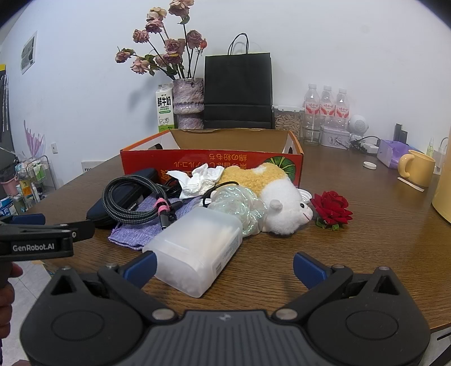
**will need to grip the frosted white plastic container, how wide is it
A. 3 centimetres
B. 6 centimetres
C. 25 centimetres
D. 13 centimetres**
B

**Distance from the yellow-and-white plush toy at (271, 184) to the frosted white plastic container at (193, 250)?
A. 14 centimetres
B. 7 centimetres
C. 10 centimetres**
A

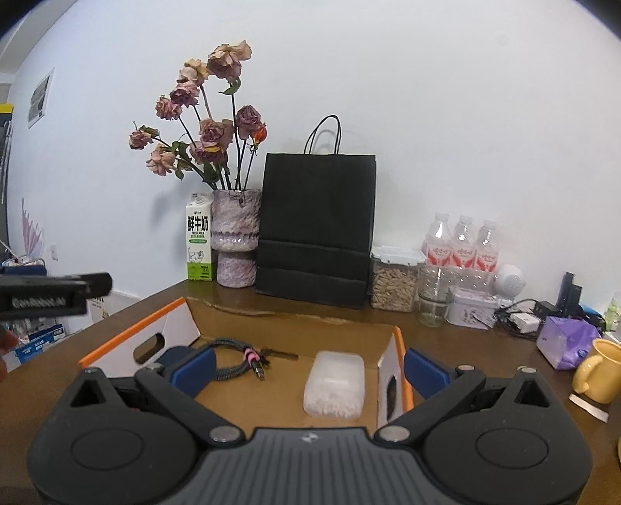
**will need to grip the frosted plastic case, how wide is it
A. 6 centimetres
B. 2 centimetres
C. 3 centimetres**
A

**Distance from the milk carton at (199, 207) to the cardboard box at (248, 402)?
A. 8 centimetres
B. 55 centimetres
C. 15 centimetres
D. 29 centimetres**
B

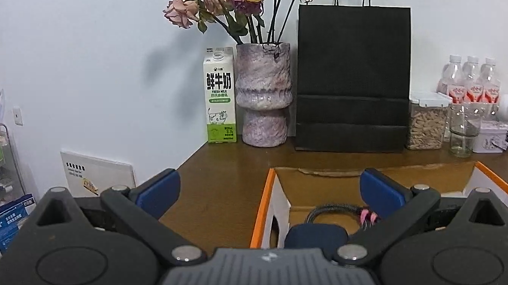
**will need to grip the milk carton, how wide is it
A. 33 centimetres
B. 7 centimetres
C. 15 centimetres
D. 70 centimetres**
B

